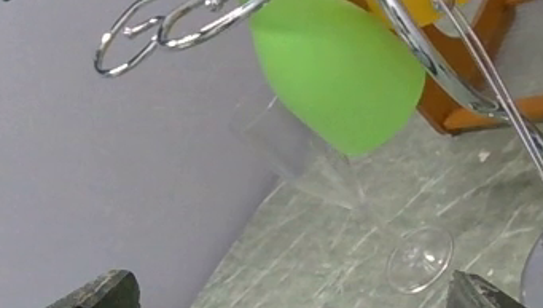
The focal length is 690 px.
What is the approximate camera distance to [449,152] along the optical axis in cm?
66.3

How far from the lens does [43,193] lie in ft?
2.56

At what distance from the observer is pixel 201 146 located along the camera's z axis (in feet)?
2.83

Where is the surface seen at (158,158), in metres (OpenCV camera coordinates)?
(-0.133, 0.007, 0.837)

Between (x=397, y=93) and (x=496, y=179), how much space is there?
0.21 metres

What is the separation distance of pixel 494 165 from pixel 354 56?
0.25 metres

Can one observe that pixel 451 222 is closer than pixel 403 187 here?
Yes

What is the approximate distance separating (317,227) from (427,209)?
152 mm

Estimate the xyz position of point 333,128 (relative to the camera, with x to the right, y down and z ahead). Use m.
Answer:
(0.039, -0.015, 0.432)

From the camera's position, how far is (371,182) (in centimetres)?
72.9

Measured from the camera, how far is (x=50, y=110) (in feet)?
2.56

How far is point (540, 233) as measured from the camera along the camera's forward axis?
1.693 ft

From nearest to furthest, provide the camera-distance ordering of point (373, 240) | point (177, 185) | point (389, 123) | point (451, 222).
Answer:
point (389, 123) → point (451, 222) → point (373, 240) → point (177, 185)

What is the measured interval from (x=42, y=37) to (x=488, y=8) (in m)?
0.47

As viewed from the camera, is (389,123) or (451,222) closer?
(389,123)

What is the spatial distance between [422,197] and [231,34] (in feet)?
1.16

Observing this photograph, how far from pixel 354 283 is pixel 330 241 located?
80 mm

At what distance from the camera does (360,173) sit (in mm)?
756

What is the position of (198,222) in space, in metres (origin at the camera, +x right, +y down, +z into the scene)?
(-0.089, 0.086, 0.863)

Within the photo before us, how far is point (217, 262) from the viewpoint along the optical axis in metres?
0.88

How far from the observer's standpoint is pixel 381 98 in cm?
42.3

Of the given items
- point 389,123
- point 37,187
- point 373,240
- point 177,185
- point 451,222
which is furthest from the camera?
point 177,185

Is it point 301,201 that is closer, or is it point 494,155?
point 494,155
